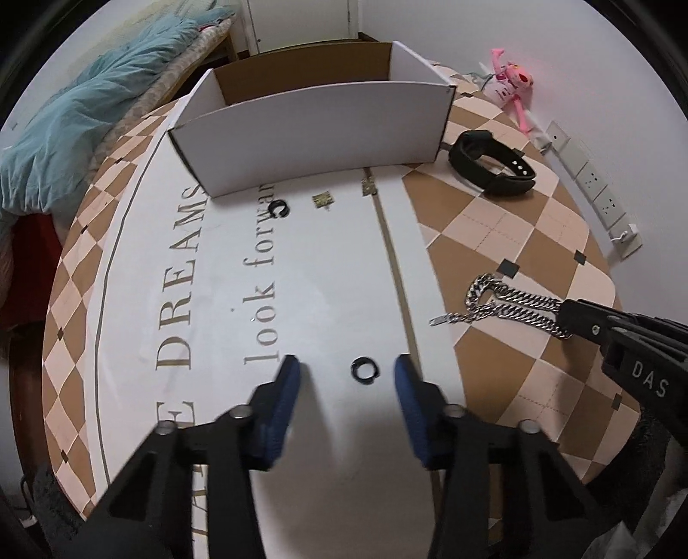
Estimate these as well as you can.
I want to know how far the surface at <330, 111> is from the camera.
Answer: Approx. 13.0 cm.
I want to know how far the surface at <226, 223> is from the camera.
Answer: Approx. 16.6 cm.
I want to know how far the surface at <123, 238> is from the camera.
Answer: Approx. 16.9 cm.
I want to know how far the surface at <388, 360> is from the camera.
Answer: Approx. 13.0 cm.
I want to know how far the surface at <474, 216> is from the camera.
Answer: Approx. 16.2 cm.
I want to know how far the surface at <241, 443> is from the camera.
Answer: Approx. 6.4 cm.
